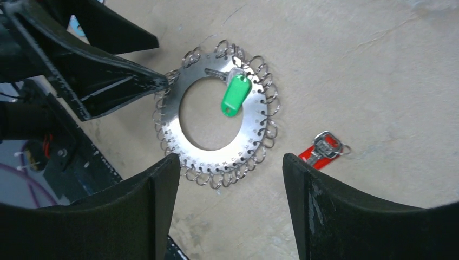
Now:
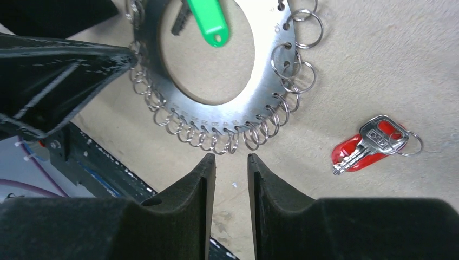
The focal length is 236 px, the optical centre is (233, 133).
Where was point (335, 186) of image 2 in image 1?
hidden
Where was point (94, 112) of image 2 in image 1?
[113, 127]
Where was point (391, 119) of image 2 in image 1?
[332, 134]
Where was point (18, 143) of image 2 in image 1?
[18, 153]
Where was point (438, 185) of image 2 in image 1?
[364, 184]
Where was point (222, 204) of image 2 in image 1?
[203, 213]
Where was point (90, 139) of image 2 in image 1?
[98, 151]
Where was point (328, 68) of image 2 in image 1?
[295, 101]
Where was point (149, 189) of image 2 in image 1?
hidden
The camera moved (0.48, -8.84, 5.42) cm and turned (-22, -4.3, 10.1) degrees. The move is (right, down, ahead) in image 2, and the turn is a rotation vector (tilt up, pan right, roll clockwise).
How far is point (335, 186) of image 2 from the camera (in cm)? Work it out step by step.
In image 1: hidden, so can't triangulate
Depth ≈ 17.8 cm
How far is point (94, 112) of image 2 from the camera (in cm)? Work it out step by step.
In image 1: (113, 127)
Lens distortion: small
With the camera's turn undone = (113, 127) rotated by (22, 4.3, -10.1) degrees = (120, 55)
Parallax in y = 55 − 112 = -57 px
Pixels from centre = 55 − 133 = -78 px
Depth = (focal length × move down − pixels from centre × move ahead) / parallax = (236 × (-8.84) − (-78) × 5.42) / (-57) = (-2086.24 − (-422.76)) / (-57) = -1663.48 / (-57) = 29.2 cm
